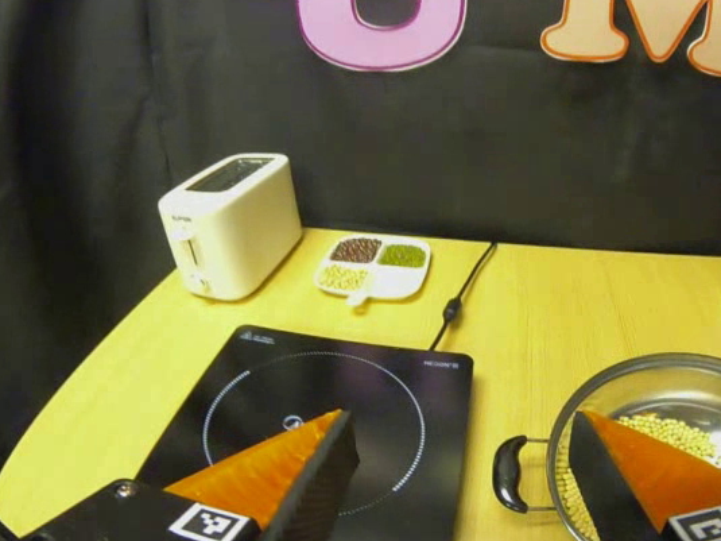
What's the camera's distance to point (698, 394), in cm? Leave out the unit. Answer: 29.4
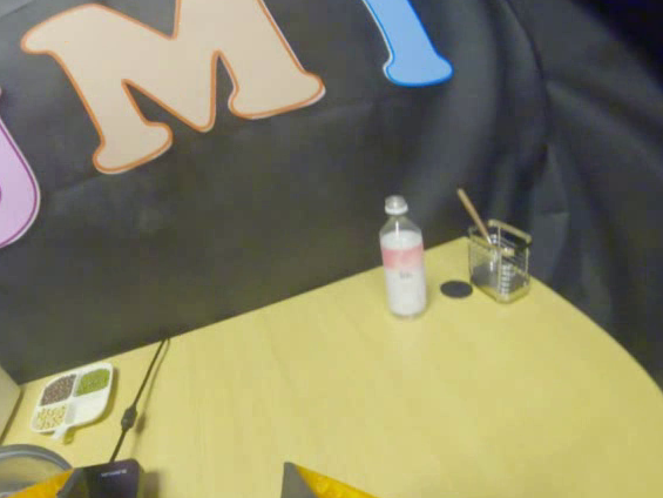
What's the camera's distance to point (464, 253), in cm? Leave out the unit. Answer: 73.4
